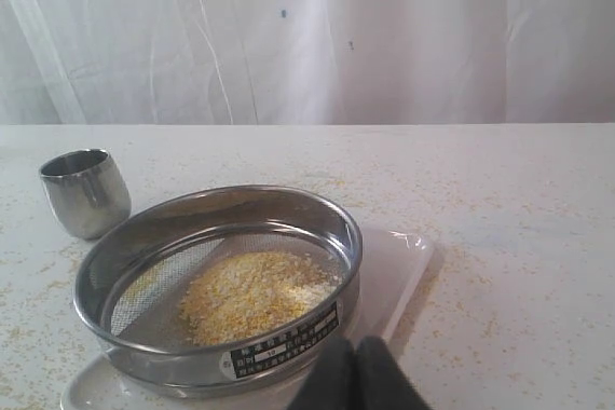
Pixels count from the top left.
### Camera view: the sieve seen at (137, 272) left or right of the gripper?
left

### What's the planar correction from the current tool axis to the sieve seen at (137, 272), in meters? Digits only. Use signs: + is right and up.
-0.167, -0.106

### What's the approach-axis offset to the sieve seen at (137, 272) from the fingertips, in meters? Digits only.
0.301

